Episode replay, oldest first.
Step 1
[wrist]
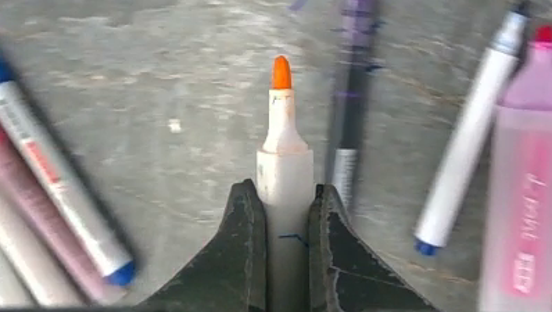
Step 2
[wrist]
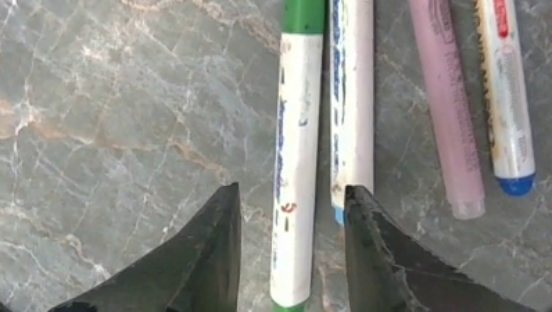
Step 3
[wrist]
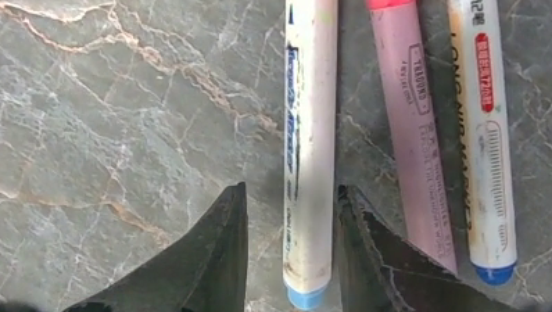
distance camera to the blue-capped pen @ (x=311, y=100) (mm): 148
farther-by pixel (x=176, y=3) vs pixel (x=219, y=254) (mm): 55
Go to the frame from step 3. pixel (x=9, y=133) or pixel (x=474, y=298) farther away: pixel (x=9, y=133)
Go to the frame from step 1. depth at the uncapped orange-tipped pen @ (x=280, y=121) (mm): 139
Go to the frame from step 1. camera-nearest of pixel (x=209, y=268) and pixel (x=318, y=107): pixel (x=209, y=268)
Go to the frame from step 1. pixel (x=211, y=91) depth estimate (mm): 220
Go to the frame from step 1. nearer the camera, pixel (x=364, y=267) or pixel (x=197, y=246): pixel (x=364, y=267)
